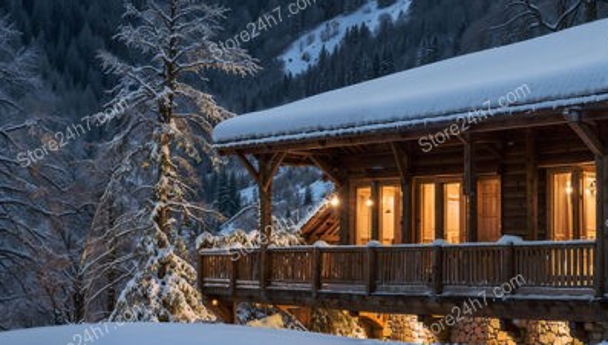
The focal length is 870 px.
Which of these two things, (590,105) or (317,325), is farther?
(317,325)

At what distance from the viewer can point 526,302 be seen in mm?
14140

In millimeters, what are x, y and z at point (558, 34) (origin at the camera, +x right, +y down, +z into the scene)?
(5539, -3006, 18650)

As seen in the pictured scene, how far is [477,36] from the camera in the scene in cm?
3675

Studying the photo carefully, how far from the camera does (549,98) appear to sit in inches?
529

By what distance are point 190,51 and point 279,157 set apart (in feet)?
20.3

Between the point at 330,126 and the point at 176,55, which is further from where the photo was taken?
the point at 176,55

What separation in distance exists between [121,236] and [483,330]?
11.8 metres

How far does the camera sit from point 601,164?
1338 centimetres

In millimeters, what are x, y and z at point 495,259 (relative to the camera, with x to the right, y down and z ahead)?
(3302, 1507, 14819)

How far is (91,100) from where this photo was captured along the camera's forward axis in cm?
7832

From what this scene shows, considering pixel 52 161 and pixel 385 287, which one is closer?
pixel 385 287

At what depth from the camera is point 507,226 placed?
1819 centimetres

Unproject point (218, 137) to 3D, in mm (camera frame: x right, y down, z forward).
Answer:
(-2036, -841, 21016)

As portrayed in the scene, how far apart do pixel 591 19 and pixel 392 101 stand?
16.3 m

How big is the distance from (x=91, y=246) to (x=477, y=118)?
14.1m

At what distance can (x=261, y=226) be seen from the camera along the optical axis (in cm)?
2048

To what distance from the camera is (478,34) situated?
3647 cm

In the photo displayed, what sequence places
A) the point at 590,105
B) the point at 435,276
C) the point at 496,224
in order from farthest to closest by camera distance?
the point at 496,224 > the point at 435,276 > the point at 590,105

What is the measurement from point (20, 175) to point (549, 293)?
1679 centimetres

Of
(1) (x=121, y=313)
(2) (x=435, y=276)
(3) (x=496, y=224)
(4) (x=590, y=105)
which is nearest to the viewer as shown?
(4) (x=590, y=105)

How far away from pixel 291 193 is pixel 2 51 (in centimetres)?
5422

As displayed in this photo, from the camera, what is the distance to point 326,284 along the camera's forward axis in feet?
59.9
